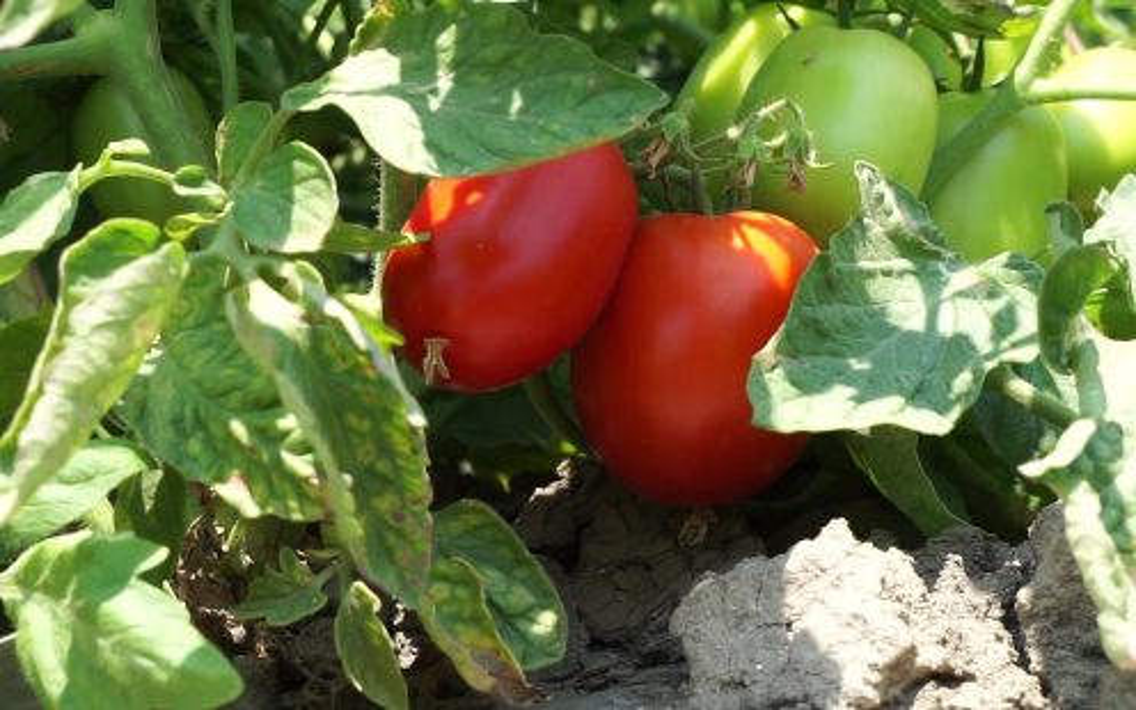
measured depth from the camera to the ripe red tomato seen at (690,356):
73 centimetres.
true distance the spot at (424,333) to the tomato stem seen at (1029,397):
15 centimetres.
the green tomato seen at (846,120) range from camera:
77 centimetres.
